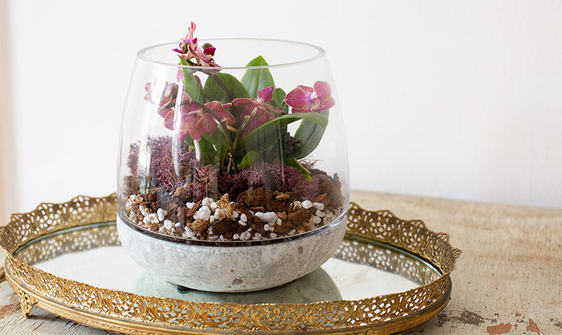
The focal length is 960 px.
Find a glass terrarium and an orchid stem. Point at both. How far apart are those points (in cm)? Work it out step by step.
Glass terrarium: at (230, 149), depth ≈ 81.4 cm
Orchid stem: at (224, 128), depth ≈ 80.9 cm
Offset in the image plane ≈ 1.8 cm
Depth offset = 81.4 - 80.9 = 0.5 cm
Total distance = √(offset in the image plane² + depth offset²) = √(1.8² + 0.5²) = 1.9 cm
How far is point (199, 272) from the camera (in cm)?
82.1
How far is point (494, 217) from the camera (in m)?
1.15
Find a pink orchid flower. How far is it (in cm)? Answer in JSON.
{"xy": [196, 118], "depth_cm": 80.7}
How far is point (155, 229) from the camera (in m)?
0.83
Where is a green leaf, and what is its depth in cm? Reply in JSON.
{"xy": [276, 131], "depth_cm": 81.2}
